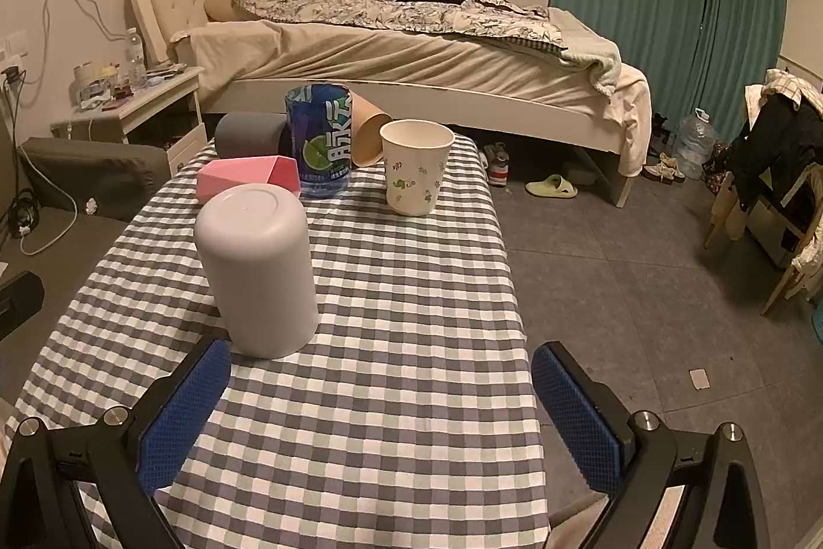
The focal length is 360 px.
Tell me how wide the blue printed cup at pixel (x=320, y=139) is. around 0.06m
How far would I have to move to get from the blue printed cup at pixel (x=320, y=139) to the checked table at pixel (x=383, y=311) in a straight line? around 0.18m
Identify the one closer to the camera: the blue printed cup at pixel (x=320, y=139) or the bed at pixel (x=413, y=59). the blue printed cup
